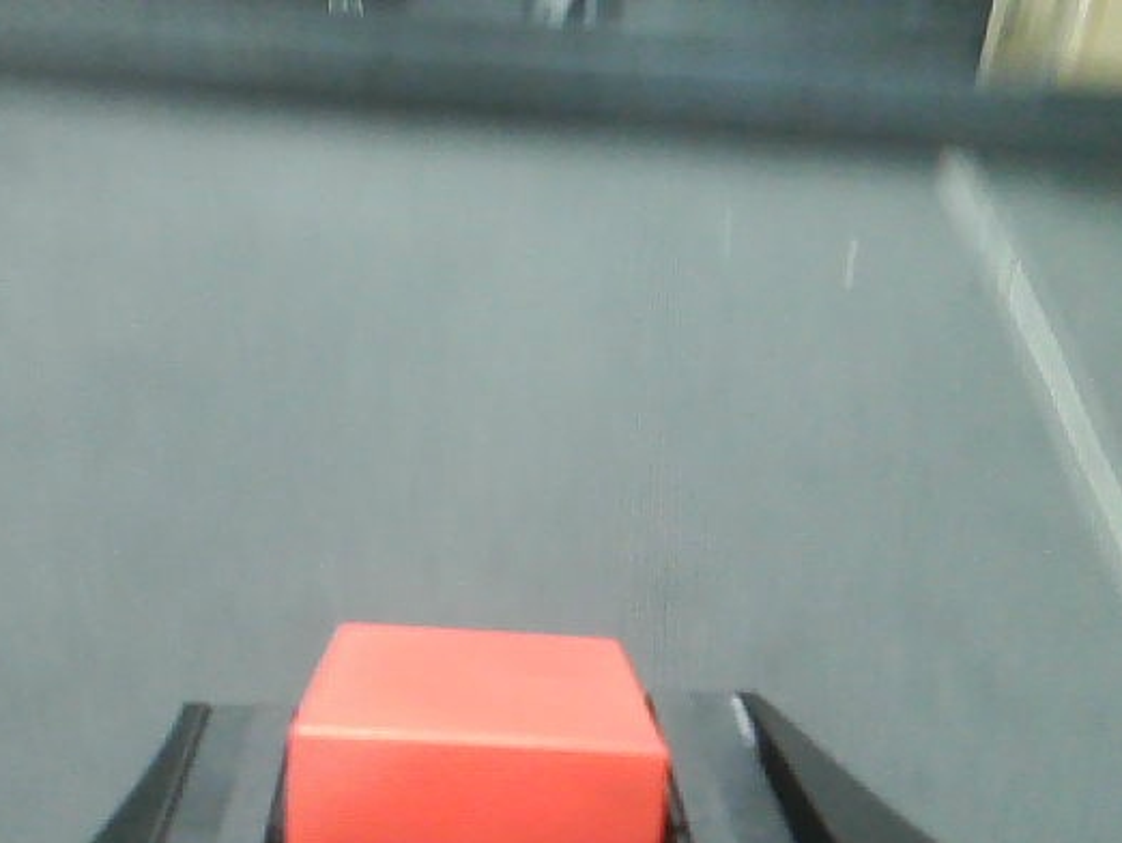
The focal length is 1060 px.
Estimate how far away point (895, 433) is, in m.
0.62
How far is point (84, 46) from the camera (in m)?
1.02
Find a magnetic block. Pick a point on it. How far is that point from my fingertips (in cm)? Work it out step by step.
Where the fingertips would meet: at (458, 745), depth ~ 12.0 cm
Magnetic block: at (478, 831), depth ~ 9.3 cm
Ahead = object depth - fingertip depth = 9.3 - 12.0 = -2.7 cm
Right of the fingertips ~ 0.2 cm
Down from the fingertips ~ 0.1 cm
Straight-line distance = sqrt(ahead**2 + right**2 + down**2) = sqrt((-2.7)**2 + 0.2**2 + 0.1**2) = 2.7 cm
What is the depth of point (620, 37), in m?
1.02
